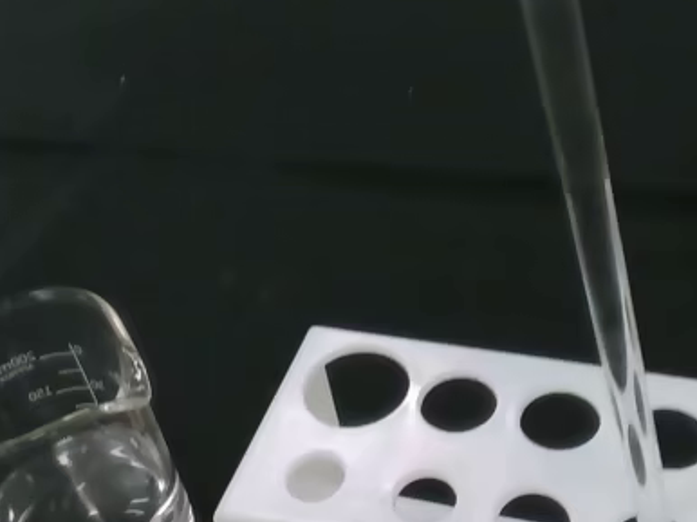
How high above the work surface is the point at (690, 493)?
Approximately 89 mm
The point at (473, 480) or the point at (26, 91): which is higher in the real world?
The point at (473, 480)
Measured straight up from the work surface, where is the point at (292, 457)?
Approximately 89 mm
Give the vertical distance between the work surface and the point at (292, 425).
Approximately 89 mm
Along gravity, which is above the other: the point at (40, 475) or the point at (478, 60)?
The point at (40, 475)
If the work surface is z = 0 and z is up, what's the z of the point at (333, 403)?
Approximately 79 mm
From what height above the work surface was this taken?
Approximately 325 mm
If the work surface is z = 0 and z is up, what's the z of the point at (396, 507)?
Approximately 88 mm
